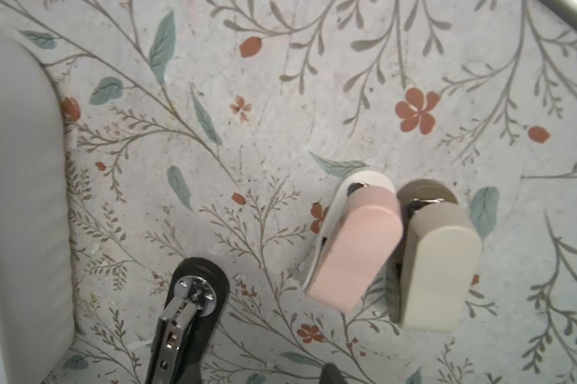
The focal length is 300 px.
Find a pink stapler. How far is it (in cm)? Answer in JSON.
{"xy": [358, 239], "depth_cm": 11.9}
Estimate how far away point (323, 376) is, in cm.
9.1
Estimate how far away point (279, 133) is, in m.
0.150
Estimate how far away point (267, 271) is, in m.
0.180
